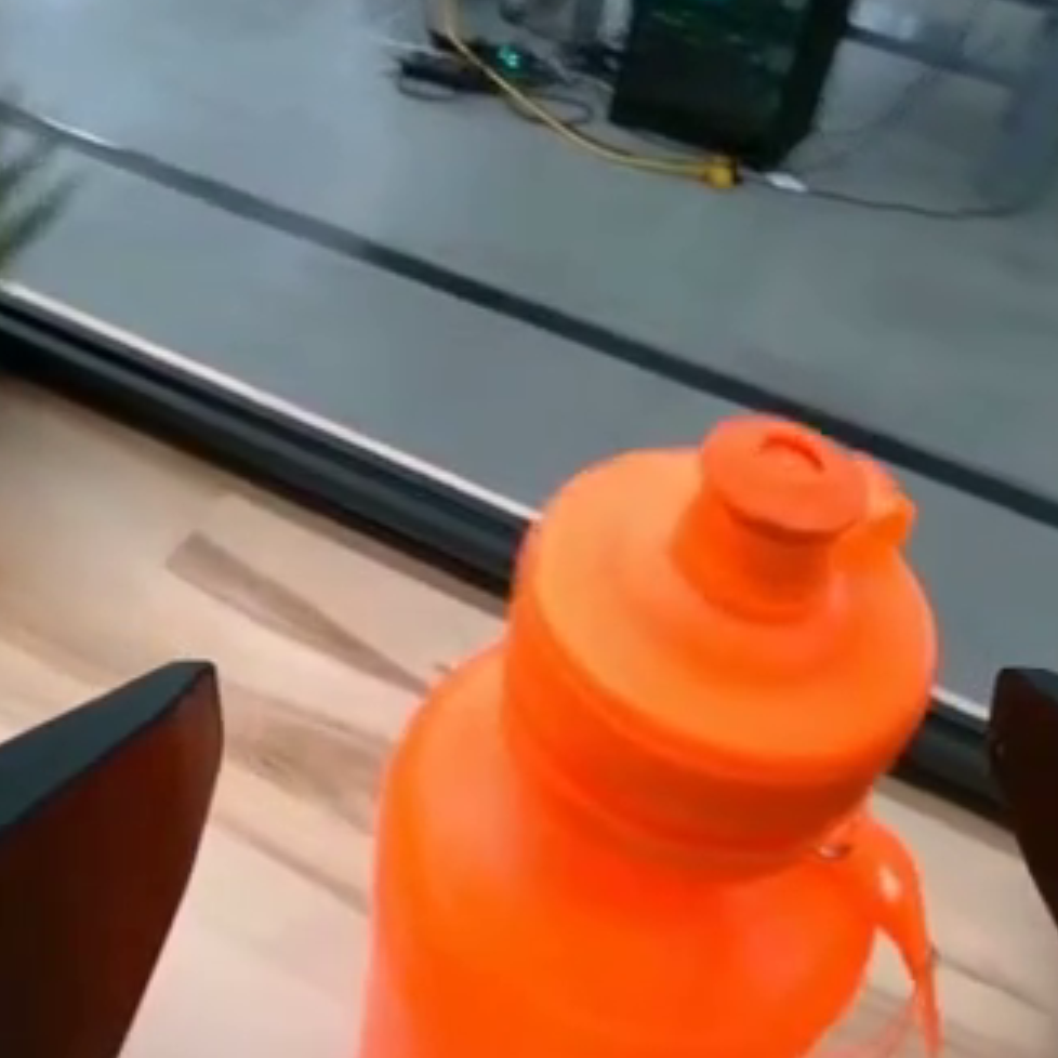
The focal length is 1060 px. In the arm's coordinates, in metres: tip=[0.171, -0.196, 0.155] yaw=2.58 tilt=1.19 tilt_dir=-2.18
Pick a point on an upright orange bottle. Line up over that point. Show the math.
Upright orange bottle: at (657, 774)
Going straight down, the gripper lands at: (611, 710)
Error right in the picture ~ 0.005 m
Error up in the picture ~ -0.006 m
Picture right, in the arm's axes = (cos(yaw), sin(yaw)) = (cos(2.58), sin(2.58)) = (-0.846, 0.533)
Picture up, in the arm's axes = (-sin(yaw), cos(yaw)) = (-0.533, -0.846)
Move = error right * picture right + error up * picture up = 0.005 * (-0.846, 0.533) + (-0.006) * (-0.533, -0.846) = (-0.001, 0.008) m
New position = tip + move = (0.171, -0.196) + (-0.001, 0.008) = (0.170, -0.188) m
Distance to move = sqrt((-0.001)**2 + 0.008**2) = 0.008 m
Lined up before moving (within 0.02 m)? 0.008 < 0.02, so yes
